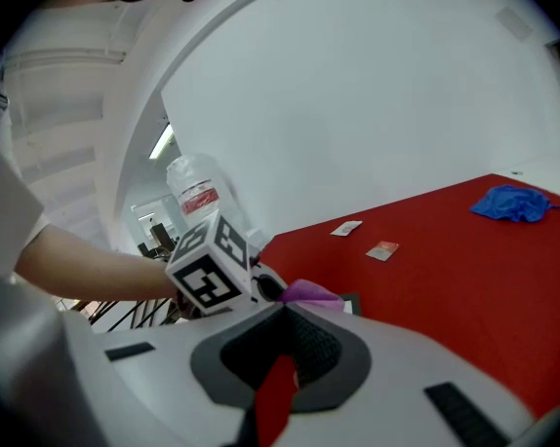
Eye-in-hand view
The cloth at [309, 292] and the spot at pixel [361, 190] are 54 centimeters apart.
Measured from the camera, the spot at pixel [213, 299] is 13 centimeters away.
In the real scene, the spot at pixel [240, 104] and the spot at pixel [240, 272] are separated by 82 centimeters, point to point.
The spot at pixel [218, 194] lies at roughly 64 centimeters from the camera.
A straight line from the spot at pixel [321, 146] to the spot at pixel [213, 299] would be 65 centimeters long.
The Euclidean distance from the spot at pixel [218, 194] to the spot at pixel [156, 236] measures 153 centimeters.
